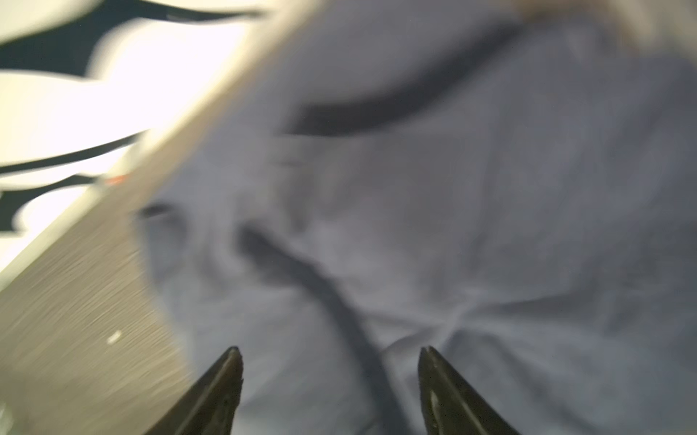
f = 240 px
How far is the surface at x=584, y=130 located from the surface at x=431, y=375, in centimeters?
12.7 centimeters
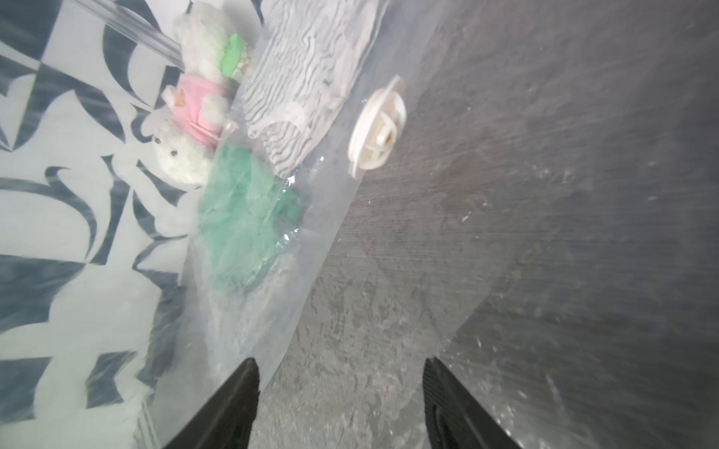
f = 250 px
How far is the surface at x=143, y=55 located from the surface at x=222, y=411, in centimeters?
76.6 centimeters
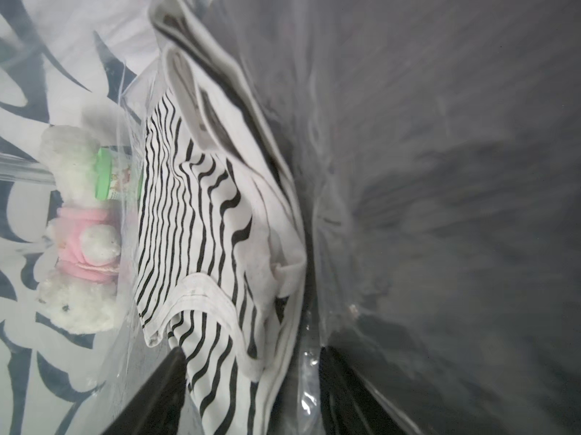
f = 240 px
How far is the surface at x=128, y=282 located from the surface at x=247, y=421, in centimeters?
32.1 centimeters
